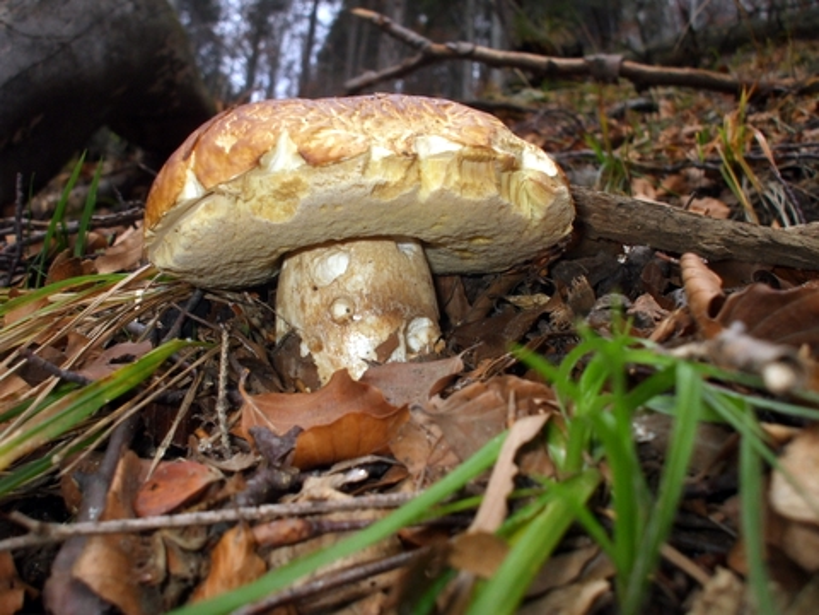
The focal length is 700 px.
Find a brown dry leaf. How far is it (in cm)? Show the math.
Pixel: (328, 421)
Endpoints: (243, 417), (403, 422)
Apparent size = sqrt((403 - 243)**2 + (422 - 417)**2) = 160 px
Actual size ~ 5.2 cm
Distance = focal length * actual size / apparent size = 700 * 5.2 / 160 = 22.8 cm
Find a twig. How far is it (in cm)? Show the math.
Pixel: (557, 64)
Endpoints: (352, 12), (816, 87)
Apparent size = sqrt((816 - 352)**2 + (87 - 12)**2) = 470 px
Actual size ~ 41.5 cm
Distance = focal length * actual size / apparent size = 700 * 41.5 / 470 = 61.8 cm
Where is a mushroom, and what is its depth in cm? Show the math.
Pixel: (354, 214)
Endpoints: (145, 221), (572, 207)
Apparent size = sqrt((572 - 145)**2 + (221 - 207)**2) = 427 px
Actual size ~ 15.2 cm
Distance = focal length * actual size / apparent size = 700 * 15.2 / 427 = 24.9 cm
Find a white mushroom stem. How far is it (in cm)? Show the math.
Pixel: (359, 304)
Endpoints: (277, 304), (435, 303)
Apparent size = sqrt((435 - 277)**2 + (304 - 303)**2) = 158 px
Actual size ~ 6.7 cm
Distance = focal length * actual size / apparent size = 700 * 6.7 / 158 = 29.7 cm
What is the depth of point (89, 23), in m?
0.500
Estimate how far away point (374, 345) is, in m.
0.290
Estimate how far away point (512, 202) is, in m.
0.254
